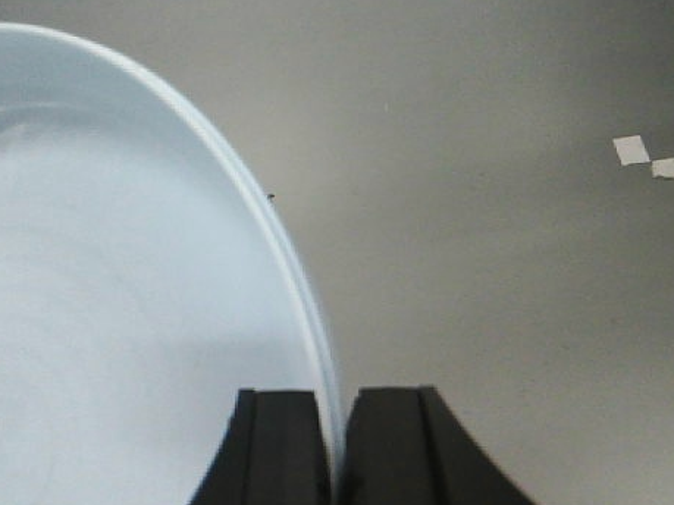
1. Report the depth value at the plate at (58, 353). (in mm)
It's 159 mm away.
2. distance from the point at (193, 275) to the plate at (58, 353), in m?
Somewhere around 0.04 m.
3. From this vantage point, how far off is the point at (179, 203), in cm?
Roughly 15 cm from the viewpoint.
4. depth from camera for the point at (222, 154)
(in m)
I'd estimate 0.13 m.
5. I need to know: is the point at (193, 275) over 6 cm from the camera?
yes
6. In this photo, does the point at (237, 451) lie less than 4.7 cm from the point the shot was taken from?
no
